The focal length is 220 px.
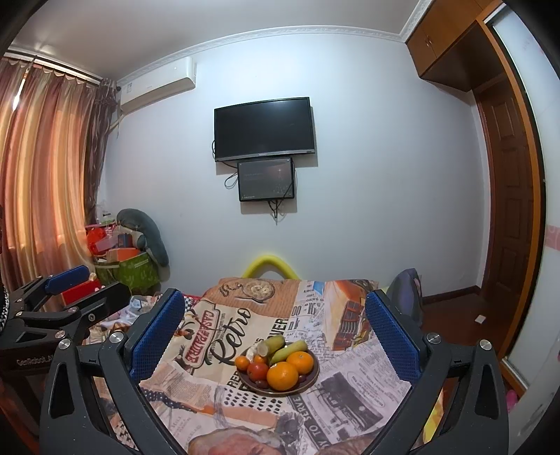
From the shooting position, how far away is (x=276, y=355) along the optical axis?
1.498 ft

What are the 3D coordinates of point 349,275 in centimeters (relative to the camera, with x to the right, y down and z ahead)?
(58.3, 33.9, 157.6)

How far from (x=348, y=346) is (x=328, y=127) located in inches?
56.34

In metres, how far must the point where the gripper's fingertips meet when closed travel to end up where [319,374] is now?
0.422

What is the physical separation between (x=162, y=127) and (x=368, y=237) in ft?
6.395

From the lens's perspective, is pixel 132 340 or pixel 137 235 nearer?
pixel 132 340

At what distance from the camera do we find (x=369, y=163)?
1.430 meters

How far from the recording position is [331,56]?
1309 millimetres

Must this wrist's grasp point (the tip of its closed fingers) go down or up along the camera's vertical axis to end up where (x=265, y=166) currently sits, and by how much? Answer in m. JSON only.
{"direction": "up", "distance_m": 0.490}

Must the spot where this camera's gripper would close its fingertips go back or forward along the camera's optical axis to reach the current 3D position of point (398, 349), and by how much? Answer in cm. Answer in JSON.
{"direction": "back", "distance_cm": 5.7}

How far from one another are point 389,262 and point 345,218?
51.4cm

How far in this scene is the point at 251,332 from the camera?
61.7 centimetres

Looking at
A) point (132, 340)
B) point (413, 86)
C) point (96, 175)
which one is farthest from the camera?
point (96, 175)

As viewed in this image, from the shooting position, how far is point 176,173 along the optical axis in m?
1.623

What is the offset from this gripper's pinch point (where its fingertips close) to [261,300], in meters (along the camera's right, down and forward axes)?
(-0.045, 0.220, 0.658)

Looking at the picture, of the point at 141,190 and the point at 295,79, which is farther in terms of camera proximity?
the point at 141,190

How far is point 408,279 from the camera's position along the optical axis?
1.324 meters

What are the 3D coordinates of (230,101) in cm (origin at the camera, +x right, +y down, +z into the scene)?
(-34.2, -104.1, 147.9)

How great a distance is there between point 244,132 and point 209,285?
4.086ft

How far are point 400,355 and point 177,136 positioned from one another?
6.360 ft

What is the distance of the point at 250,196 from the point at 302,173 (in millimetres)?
407

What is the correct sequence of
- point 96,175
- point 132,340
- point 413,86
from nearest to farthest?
point 132,340 < point 413,86 < point 96,175

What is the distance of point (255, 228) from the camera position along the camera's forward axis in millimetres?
1610

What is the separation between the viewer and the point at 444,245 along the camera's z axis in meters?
1.434

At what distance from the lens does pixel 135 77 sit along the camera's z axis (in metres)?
1.468

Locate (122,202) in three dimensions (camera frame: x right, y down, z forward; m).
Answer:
(-1.478, -0.284, 1.729)

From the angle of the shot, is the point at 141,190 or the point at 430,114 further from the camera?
the point at 141,190
